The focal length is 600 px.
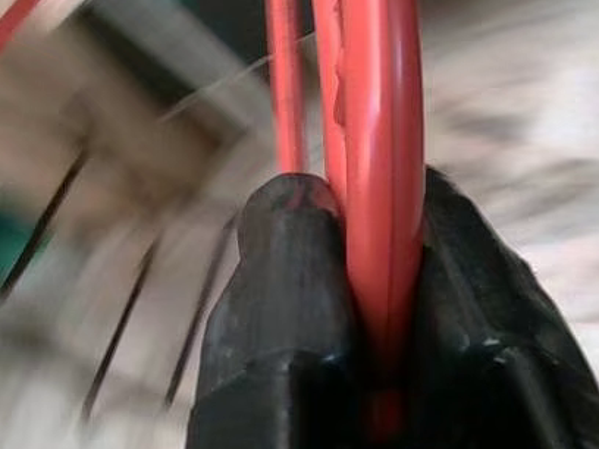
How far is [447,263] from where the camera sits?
62 millimetres

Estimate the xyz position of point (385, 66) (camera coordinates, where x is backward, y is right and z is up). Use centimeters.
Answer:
(-5.7, 0.8, 1.5)

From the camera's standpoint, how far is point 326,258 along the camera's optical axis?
64 mm

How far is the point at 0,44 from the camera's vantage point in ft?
2.218

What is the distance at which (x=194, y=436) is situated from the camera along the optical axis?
69 mm

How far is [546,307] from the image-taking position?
0.208 feet

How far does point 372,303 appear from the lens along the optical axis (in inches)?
2.46

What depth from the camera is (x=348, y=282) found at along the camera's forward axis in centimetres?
6.3

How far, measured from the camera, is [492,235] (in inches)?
2.68

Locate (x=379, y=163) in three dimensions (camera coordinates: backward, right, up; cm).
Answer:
(-5.8, 0.8, 0.6)

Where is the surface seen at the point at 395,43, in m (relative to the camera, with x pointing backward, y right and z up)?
(-0.058, 0.009, 0.017)

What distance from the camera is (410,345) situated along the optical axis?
0.064 m
